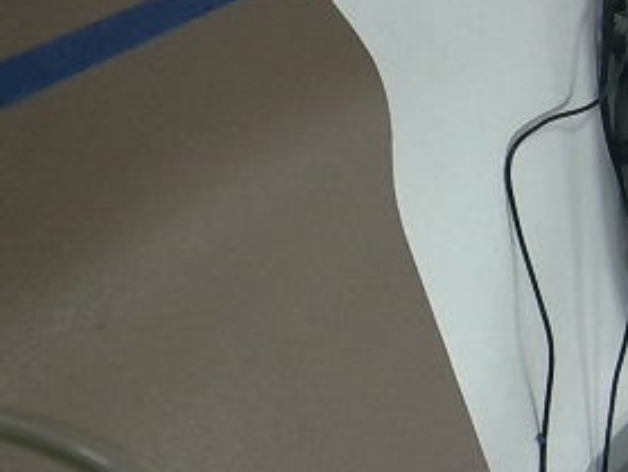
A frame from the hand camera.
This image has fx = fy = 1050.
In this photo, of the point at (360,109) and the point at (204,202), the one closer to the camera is the point at (204,202).
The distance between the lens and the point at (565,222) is 26.7 inches.
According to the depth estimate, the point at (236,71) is 12.0 inches from the camera.
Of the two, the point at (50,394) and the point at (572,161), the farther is the point at (572,161).
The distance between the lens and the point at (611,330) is 28.0 inches.
